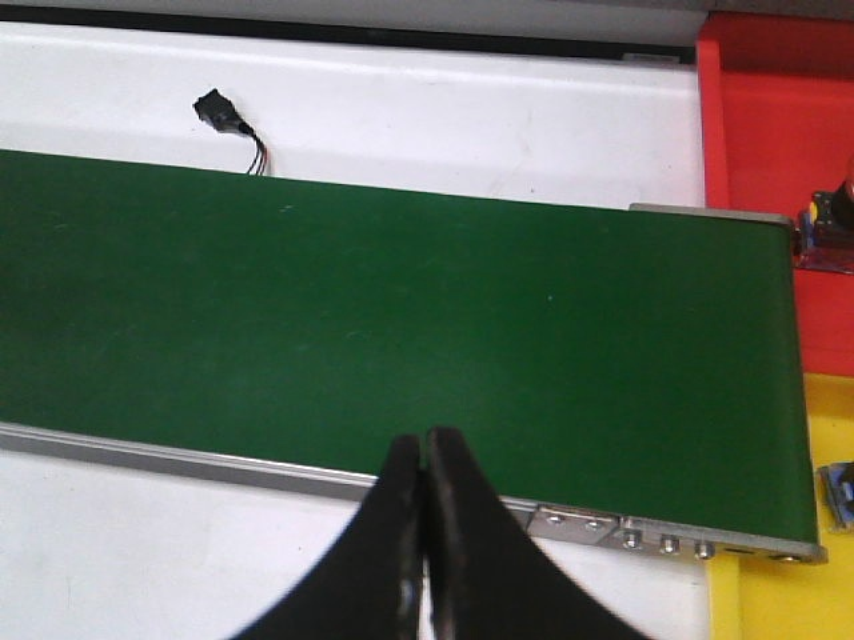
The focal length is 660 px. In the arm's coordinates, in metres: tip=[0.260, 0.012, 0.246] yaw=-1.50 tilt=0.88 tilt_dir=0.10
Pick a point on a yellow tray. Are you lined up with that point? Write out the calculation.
Yellow tray: pixel (763, 599)
Spot straight below the gripper: (452, 592)
Offset right in the picture ≈ 0.146 m
Offset up in the picture ≈ 0.003 m
Picture right, in the arm's axes = (cos(yaw), sin(yaw)) = (cos(-1.50), sin(-1.50)) = (0.071, -0.997)
Picture up, in the arm's axes = (-sin(yaw), cos(yaw)) = (0.997, 0.071)
Move = offset right · picture right + offset up · picture up = 0.146 · (0.071, -0.997) + 0.003 · (0.997, 0.071) = (0.013, -0.145) m
Goal = tip + move = (0.260, 0.012) + (0.013, -0.145) = (0.273, -0.133) m
Distance to move = √(0.013² + (-0.145)²) = 0.146 m
Lined up (within 0.02 m)? 0.146 ≥ 0.02, so no
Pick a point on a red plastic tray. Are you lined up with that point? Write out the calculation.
Red plastic tray: pixel (775, 74)
Spot straight below the gripper: (452, 592)
Offset right in the picture ≈ 0.229 m
Offset up in the picture ≈ 0.326 m
Picture right, in the arm's axes = (cos(yaw), sin(yaw)) = (cos(-1.50), sin(-1.50)) = (0.071, -0.997)
Picture up, in the arm's axes = (-sin(yaw), cos(yaw)) = (0.997, 0.071)
Move = offset right · picture right + offset up · picture up = 0.229 · (0.071, -0.997) + 0.326 · (0.997, 0.071) = (0.341, -0.205) m
Goal = tip + move = (0.260, 0.012) + (0.341, -0.205) = (0.601, -0.193) m
Distance to move = √(0.341² + (-0.205)²) = 0.398 m
Lined up (within 0.02 m)? 0.398 ≥ 0.02, so no
